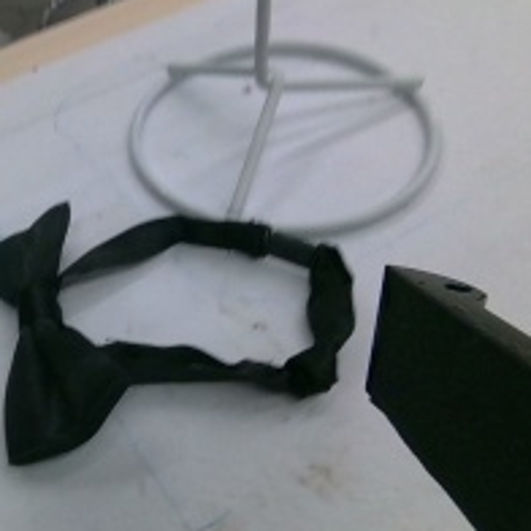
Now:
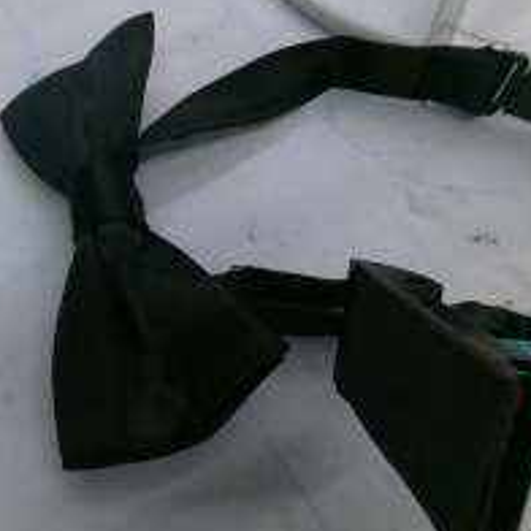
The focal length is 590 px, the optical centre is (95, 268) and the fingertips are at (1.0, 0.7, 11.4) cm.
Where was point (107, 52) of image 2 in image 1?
[42, 224]
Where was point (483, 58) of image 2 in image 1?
[250, 228]
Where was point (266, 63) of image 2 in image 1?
[137, 230]
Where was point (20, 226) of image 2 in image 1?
out of view
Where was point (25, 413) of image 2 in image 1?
out of view
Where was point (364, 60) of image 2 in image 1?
[192, 228]
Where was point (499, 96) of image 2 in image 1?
[265, 247]
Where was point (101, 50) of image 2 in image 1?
[39, 223]
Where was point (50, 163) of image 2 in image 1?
[7, 288]
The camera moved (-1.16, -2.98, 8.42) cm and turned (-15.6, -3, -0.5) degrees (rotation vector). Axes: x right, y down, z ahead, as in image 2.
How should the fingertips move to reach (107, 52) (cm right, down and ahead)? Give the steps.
In image 1: (42, 224)
Lens distortion: small
With the camera's turn undone = (42, 224) rotated by (15.6, 3, 0.5) degrees = (72, 55)
Disparity in x = 72 − 107 = -35 px
Pixels from centre = 72 − 95 = -23 px
Depth = (focal length × move right − pixels from centre × move ahead) ÷ disparity = (590 × (-1.16) − (-23) × 8.42) ÷ (-35) = (-684.4 − (-193.66)) ÷ (-35) = -490.74 ÷ (-35) = 14.0 cm
Right of the camera = (x − centre x) × depth ÷ focal length = (107 − 95) × 14.0 ÷ 590 = 0.3 cm
Down from the camera = (y − centre y) × depth ÷ focal length = (52 − 268) × 14.0 ÷ 590 = -5.1 cm
From the fingertips = (right, down, depth) − fingertips = (0.3, -5.1, 14.0) − (1.0, 0.7, 11.4) = (-0.7, -5.8, 2.6) cm
If I closed now, would that point be between the fingertips? no
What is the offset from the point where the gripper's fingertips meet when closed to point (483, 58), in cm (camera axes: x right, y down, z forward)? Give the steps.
In image 1: (250, 228)
Lens distortion: small
With the camera's turn undone = (250, 228) rotated by (15.6, 3, 0.5) degrees = (295, 59)
Disparity in x = 295 − 483 = -188 px
Pixels from centre = 295 − 95 = 200 px
Depth = (focal length × move right − pixels from centre × move ahead) ÷ disparity = (590 × (-1.16) − 200 × 8.42) ÷ (-188) = (-684.4 − 1684) ÷ (-188) = -2368.4 ÷ (-188) = 12.6 cm
Right of the camera = (x − centre x) × depth ÷ focal length = (483 − 95) × 12.6 ÷ 590 = 8.3 cm
Down from the camera = (y − centre y) × depth ÷ focal length = (58 − 268) × 12.6 ÷ 590 = -4.5 cm
From the fingertips = (right, down, depth) − fingertips = (8.3, -4.5, 12.6) − (1.0, 0.7, 11.4) = (7.3, -5.2, 1.2) cm
If I closed now, would that point be between the fingertips? no
